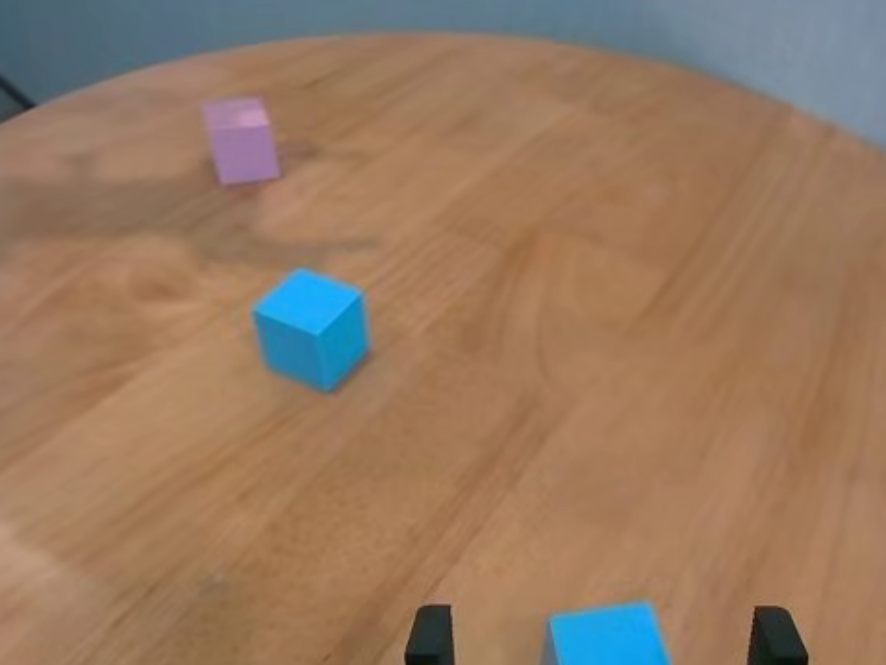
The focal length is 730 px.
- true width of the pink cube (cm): 3.0
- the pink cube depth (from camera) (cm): 36.1
